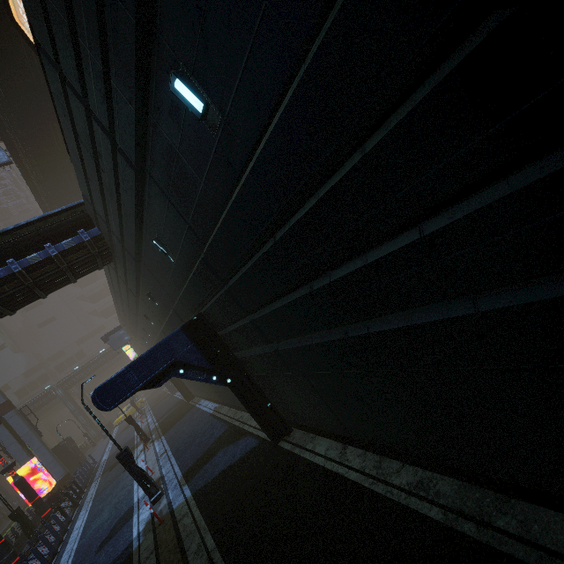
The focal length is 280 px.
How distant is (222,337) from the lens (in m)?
9.13

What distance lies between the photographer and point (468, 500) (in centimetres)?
429

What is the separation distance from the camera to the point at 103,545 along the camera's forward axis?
11.2m

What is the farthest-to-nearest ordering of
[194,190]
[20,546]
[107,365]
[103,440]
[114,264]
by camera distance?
[107,365], [103,440], [20,546], [114,264], [194,190]

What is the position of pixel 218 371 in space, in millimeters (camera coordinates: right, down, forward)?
(-2014, 2820, 8891)

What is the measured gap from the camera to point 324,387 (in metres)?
6.49

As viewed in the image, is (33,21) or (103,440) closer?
(33,21)

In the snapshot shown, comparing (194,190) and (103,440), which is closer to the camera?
(194,190)

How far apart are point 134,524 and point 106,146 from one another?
44.3 ft

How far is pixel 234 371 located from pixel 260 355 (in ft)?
6.22

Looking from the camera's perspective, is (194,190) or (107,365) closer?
(194,190)

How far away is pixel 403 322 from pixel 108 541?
1503 cm

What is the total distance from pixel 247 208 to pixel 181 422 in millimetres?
20515

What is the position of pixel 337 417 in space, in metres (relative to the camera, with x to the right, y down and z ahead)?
(1.37, 3.37, 7.02)

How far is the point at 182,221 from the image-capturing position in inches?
268

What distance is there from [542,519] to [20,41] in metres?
27.0

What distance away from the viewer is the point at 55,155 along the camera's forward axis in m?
23.4

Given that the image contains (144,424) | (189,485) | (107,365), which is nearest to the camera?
(189,485)

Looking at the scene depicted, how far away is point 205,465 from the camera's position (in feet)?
37.3

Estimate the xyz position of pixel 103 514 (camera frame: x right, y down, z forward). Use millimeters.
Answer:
(-9077, 11811, 14344)

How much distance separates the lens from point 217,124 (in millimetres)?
4117

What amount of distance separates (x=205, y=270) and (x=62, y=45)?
5226 mm

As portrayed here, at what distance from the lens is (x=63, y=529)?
51.3ft
